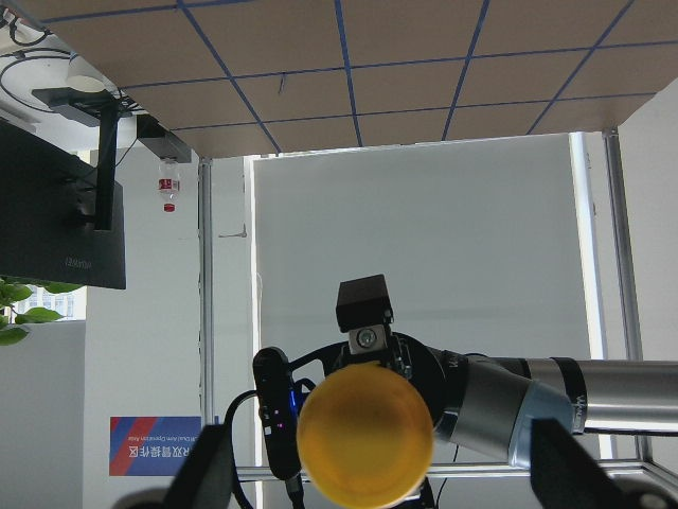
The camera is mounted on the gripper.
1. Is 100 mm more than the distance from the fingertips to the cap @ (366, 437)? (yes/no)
yes
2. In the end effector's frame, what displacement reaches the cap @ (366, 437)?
left 1 mm, then down 36 mm, then forward 70 mm
